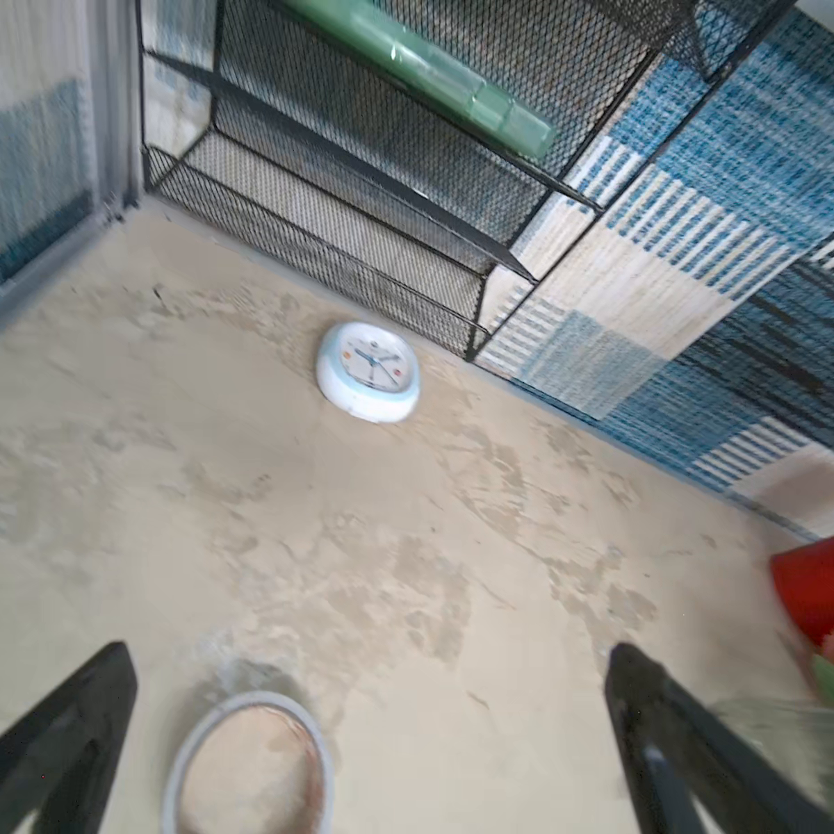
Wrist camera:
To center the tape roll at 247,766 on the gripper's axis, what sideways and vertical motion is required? It's 7.0 cm left and 19.8 cm down in the gripper's frame.
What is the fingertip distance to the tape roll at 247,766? 22.7 cm in a straight line.
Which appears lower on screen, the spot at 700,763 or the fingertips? In the shot, the spot at 700,763 appears lower than the fingertips.
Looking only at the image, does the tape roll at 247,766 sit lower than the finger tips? Yes.
